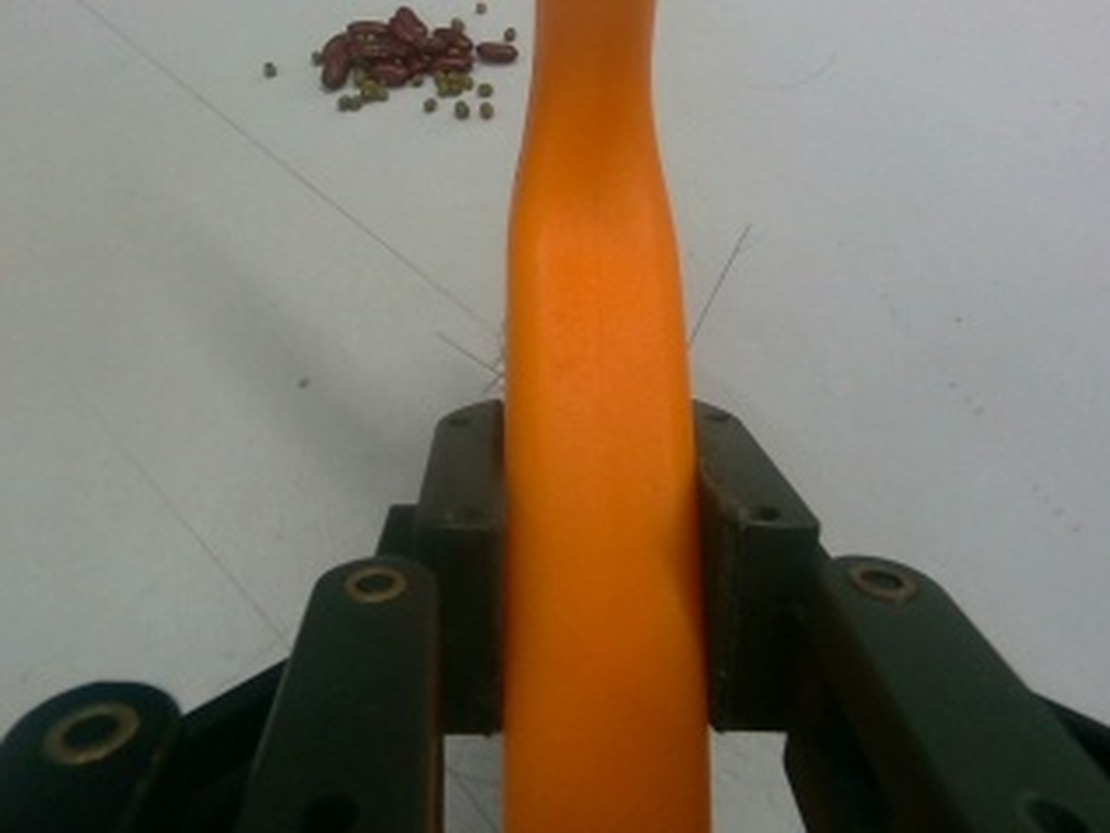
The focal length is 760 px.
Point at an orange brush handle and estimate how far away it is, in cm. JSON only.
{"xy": [604, 638], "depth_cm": 7.9}
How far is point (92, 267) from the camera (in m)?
0.224
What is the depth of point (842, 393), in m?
0.202
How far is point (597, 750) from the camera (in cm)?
7.7
